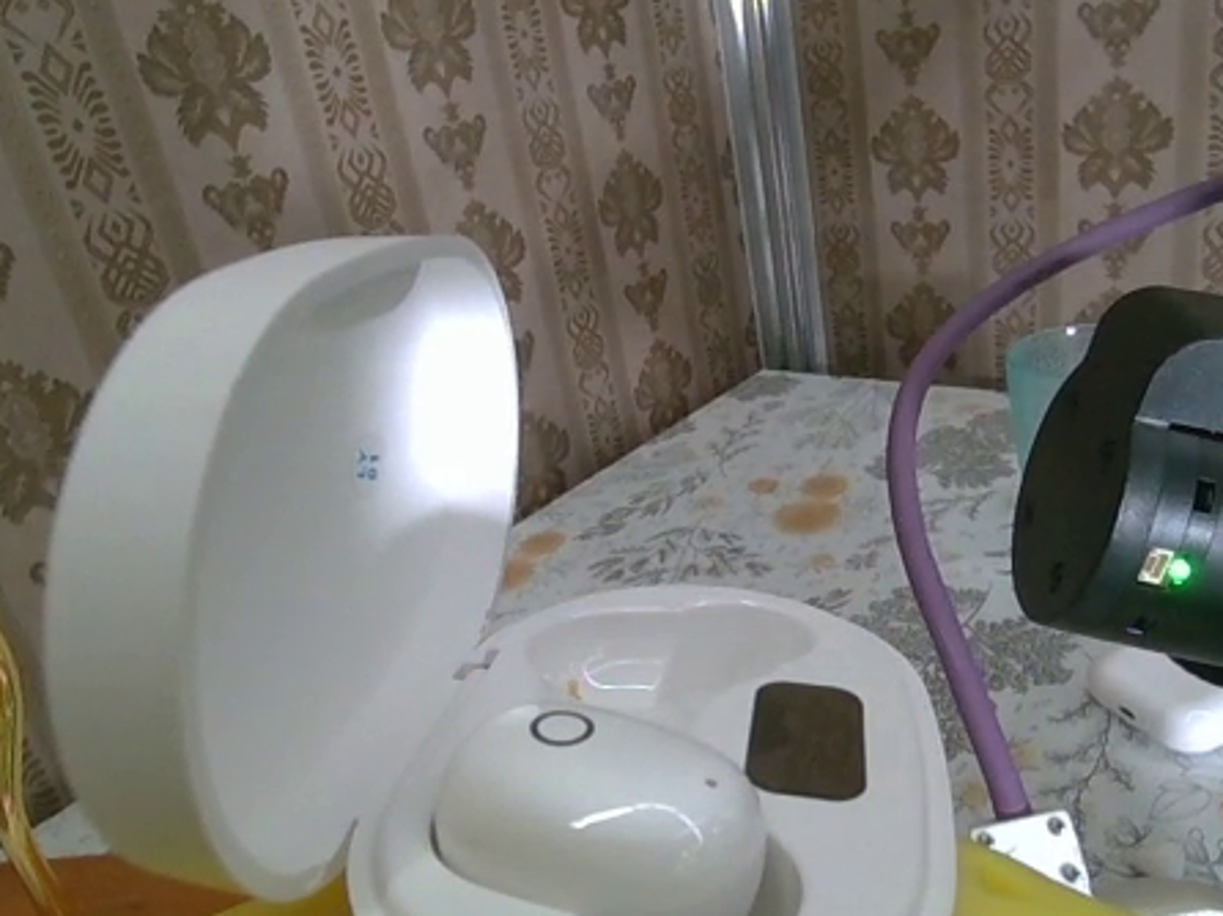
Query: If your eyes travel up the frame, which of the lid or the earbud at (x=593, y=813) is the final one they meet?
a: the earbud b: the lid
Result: b: the lid
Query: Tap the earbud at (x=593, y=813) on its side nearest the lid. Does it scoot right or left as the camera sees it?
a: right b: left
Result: a: right
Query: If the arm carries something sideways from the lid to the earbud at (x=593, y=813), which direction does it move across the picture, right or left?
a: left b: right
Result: b: right
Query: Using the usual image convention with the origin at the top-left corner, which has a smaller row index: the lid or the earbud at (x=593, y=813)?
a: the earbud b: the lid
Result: b: the lid
